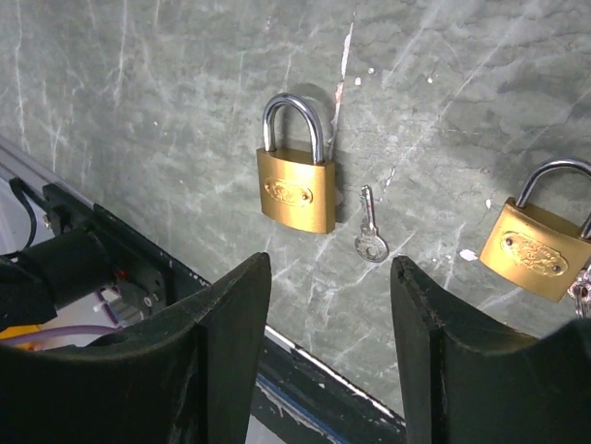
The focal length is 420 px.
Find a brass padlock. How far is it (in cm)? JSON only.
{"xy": [538, 249], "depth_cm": 16.6}
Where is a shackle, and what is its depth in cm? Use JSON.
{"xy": [281, 100], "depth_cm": 20.8}
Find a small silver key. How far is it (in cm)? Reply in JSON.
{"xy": [369, 244], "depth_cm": 22.9}
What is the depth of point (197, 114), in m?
0.271
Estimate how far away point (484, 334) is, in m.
0.073
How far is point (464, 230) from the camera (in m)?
0.195
